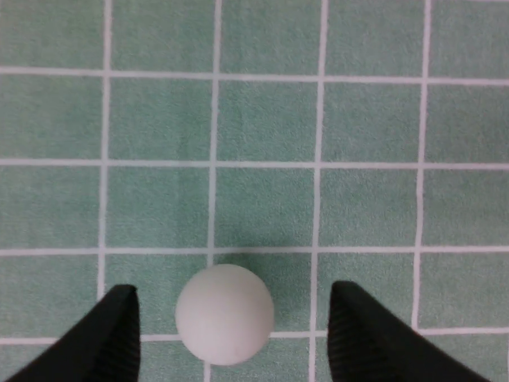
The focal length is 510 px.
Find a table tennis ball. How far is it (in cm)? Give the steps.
Pixel: (226, 308)
Endpoints: (178, 330), (271, 299)
Size in pixels = √((271 − 178)² + (330 − 299)²) = 98 px
Real size ≈ 4.0 cm
Depth = focal length × real size / size in pixels = 510 × 4.0 / 98 = 20.8 cm
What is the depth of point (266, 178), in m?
0.233
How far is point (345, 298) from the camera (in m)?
0.104
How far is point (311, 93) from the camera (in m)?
0.234
